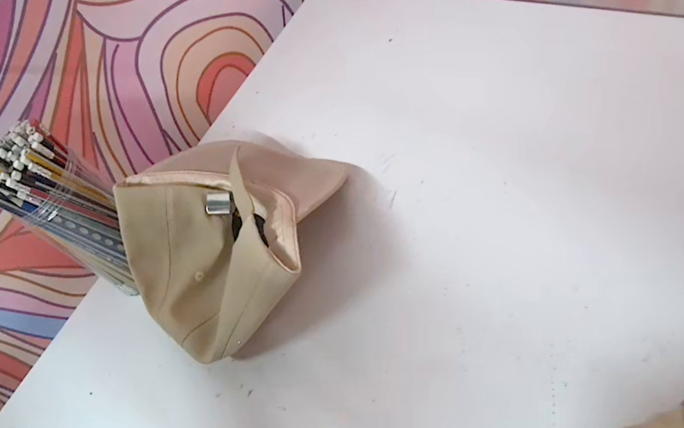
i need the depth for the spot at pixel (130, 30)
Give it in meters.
0.676 m
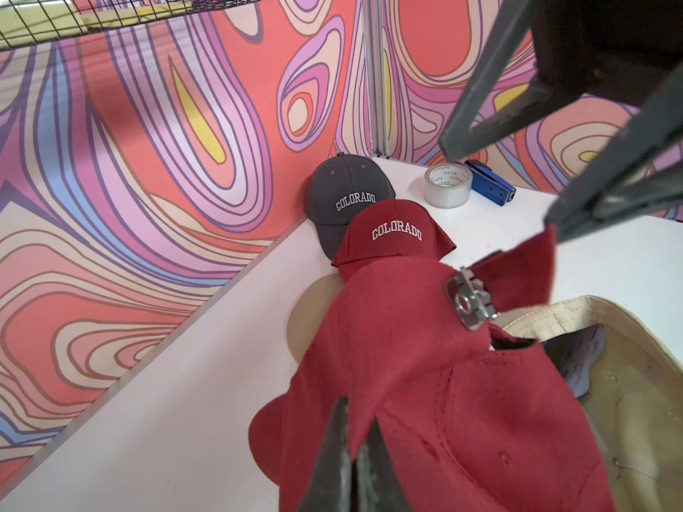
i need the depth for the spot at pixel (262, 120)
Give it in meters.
0.535 m
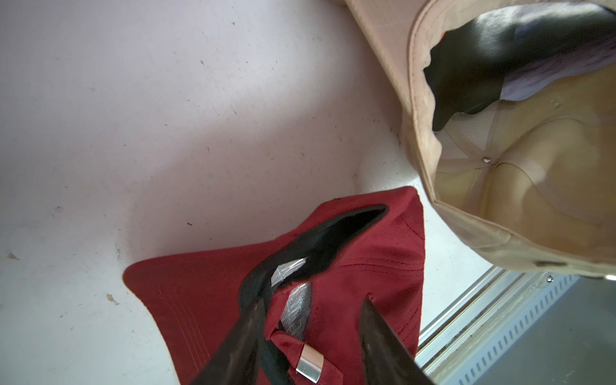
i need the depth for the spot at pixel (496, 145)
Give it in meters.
0.200 m
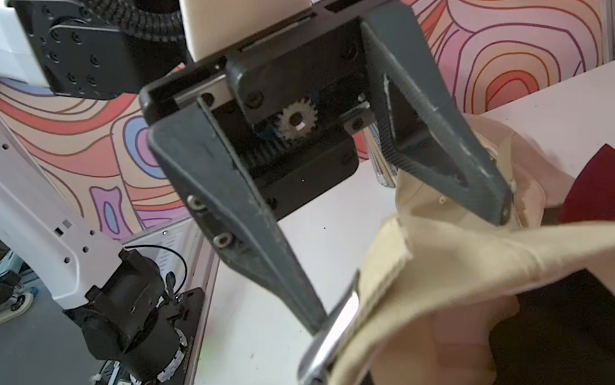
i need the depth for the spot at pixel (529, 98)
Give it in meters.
0.637 m
